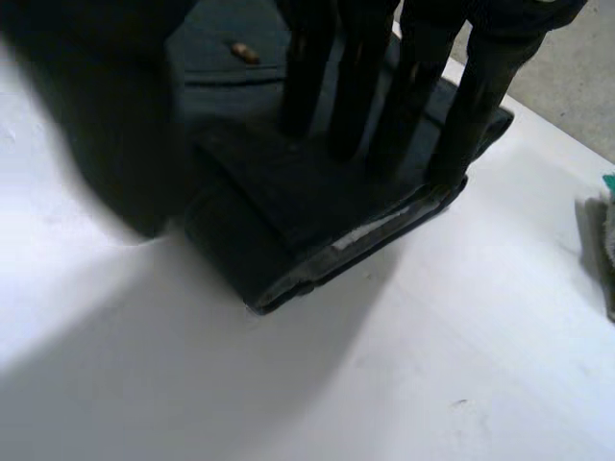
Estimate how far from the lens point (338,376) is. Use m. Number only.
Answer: 0.136
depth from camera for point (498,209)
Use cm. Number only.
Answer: 28.1
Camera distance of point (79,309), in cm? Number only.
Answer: 11.6
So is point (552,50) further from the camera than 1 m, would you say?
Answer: nope
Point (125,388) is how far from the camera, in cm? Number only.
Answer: 10.7
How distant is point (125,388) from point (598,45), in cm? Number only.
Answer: 67.4
